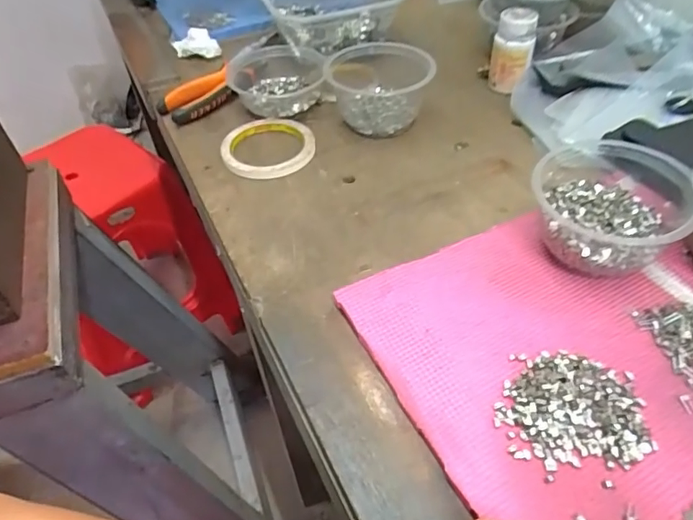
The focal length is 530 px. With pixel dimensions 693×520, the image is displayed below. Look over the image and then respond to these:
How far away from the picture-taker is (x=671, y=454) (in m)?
0.31

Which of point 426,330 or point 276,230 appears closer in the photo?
point 426,330

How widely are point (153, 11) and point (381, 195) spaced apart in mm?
537

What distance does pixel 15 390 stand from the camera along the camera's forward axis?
45.8 cm

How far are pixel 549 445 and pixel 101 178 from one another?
3.139 feet

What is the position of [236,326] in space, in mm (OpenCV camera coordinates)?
(-255, 155, 1223)

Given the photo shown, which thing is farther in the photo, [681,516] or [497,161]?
[497,161]

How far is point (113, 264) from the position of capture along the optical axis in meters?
0.72

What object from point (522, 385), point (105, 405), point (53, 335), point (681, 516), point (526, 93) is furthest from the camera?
point (526, 93)

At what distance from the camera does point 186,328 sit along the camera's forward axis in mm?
918

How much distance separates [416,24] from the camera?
742 mm

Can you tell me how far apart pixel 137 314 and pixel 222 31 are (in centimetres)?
43.9

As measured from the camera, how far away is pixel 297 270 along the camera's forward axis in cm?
44.7

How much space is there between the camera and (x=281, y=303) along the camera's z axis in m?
0.42

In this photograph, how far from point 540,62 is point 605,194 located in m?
0.27

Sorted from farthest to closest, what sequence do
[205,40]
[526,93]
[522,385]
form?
[205,40] → [526,93] → [522,385]

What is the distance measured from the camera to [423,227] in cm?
47.7

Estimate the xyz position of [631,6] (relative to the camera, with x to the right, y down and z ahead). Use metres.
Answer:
(0.334, -0.297, 0.618)

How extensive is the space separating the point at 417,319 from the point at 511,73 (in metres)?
0.36

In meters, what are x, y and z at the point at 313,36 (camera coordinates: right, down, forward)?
(-0.041, -0.279, 0.658)

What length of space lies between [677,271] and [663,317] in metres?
0.06

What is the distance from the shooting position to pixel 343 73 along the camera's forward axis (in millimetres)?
611
